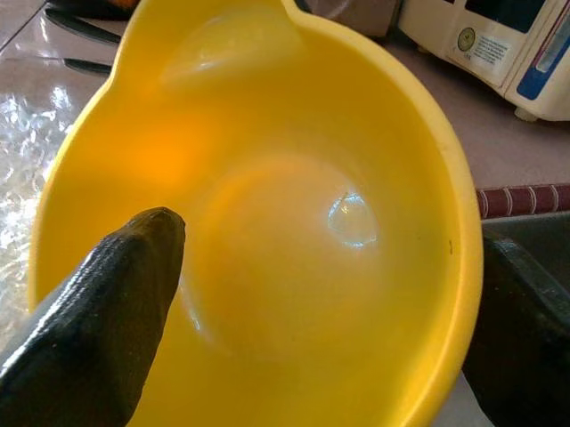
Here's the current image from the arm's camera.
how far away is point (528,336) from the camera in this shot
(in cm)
Around 6.2 centimetres
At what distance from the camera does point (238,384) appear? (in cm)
Around 11.1 centimetres
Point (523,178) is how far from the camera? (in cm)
Around 24.5 centimetres
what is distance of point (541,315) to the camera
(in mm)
Around 60 millimetres
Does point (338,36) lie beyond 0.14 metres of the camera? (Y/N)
N
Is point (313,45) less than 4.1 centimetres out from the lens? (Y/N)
N
